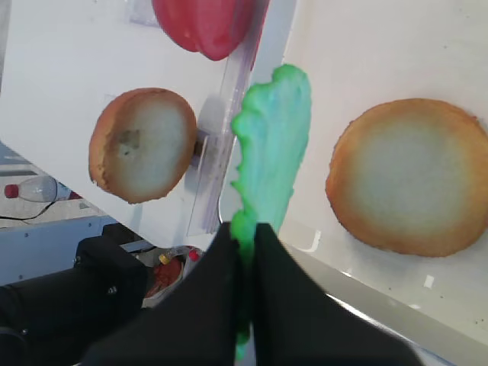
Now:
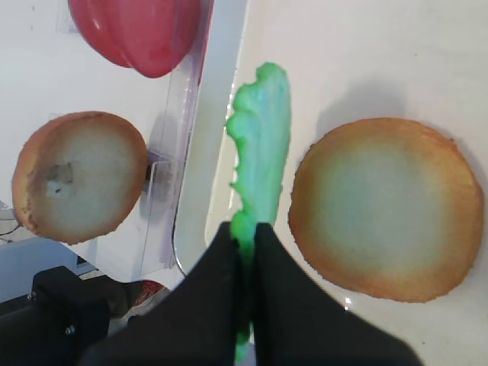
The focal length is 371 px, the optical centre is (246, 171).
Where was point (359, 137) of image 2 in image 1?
[394, 115]
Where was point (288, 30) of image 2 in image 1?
[333, 24]
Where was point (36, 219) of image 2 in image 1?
[108, 176]
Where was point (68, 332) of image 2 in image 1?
[110, 291]
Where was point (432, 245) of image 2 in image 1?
[454, 206]
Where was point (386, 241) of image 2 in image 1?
[413, 204]
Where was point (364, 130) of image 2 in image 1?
[399, 108]
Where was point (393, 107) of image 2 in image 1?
[424, 92]
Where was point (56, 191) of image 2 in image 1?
[125, 154]
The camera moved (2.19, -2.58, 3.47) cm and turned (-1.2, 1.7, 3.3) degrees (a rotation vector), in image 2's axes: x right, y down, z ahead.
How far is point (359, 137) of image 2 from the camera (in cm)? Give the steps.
Same point in image 1: (394, 115)
Lens distortion: small
With the camera's turn undone = (394, 115) rotated by (1.2, -1.7, -3.3) degrees = (378, 100)
Shift in y = 100 - 137 = -37 px
Pixels from centre = 100 - 171 = -71 px
Depth = (focal length * move down - pixels from centre * move ahead) / shift = (371 * (-2.58) - (-71) * 3.47) / (-37) = (-957.18 - (-246.37)) / (-37) = -710.81 / (-37) = 19.2 cm
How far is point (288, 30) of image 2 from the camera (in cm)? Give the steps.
Same point in image 1: (333, 24)
Lens distortion: small
With the camera's turn undone = (333, 24) rotated by (1.2, -1.7, -3.3) degrees = (313, 11)
Shift in x = 313 - 288 = 25 px
Pixels from centre = 313 - 246 = 67 px
Depth = (focal length * move right - pixels from centre * move ahead) / shift = (371 * 2.19 - 67 * 3.47) / 25 = (812.49 - 232.49) / 25 = 580 / 25 = 23.2 cm
